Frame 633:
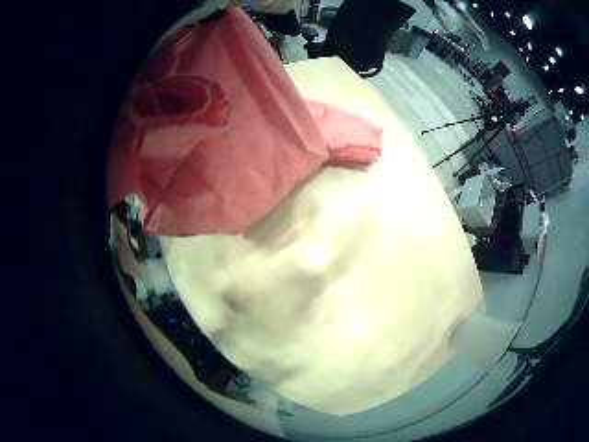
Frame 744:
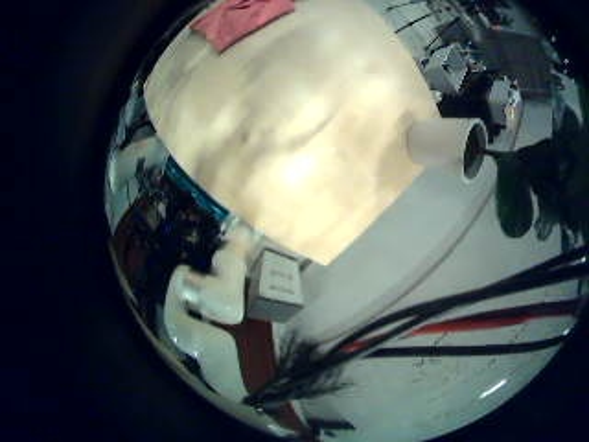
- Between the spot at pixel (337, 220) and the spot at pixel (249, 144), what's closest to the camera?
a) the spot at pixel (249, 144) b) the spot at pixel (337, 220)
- a
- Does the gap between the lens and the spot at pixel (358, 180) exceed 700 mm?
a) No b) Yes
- a
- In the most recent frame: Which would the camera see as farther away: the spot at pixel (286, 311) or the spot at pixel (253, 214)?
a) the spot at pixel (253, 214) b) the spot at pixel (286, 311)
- b
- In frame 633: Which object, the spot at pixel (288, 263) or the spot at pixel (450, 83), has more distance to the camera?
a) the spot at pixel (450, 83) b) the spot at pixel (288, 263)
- a
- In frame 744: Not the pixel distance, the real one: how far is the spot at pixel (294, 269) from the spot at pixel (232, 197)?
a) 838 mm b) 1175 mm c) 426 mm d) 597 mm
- b
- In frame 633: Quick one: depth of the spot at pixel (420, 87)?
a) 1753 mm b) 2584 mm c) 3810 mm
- a
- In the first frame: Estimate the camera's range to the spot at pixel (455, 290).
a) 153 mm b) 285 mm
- b
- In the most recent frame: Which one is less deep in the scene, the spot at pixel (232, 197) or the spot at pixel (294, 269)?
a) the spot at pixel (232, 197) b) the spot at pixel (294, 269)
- a
